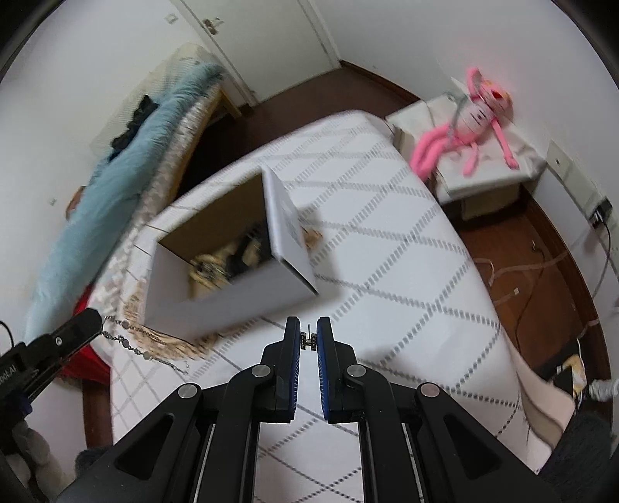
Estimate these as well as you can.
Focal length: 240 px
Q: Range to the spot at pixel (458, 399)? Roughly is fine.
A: 13 centimetres.
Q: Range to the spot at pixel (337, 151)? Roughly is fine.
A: 31 centimetres.
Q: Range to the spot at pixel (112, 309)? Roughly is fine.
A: 41 centimetres.
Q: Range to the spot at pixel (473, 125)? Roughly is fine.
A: 46 centimetres.
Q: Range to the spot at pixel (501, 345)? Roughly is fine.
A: 13 centimetres.
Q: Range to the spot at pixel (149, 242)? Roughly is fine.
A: 43 centimetres.
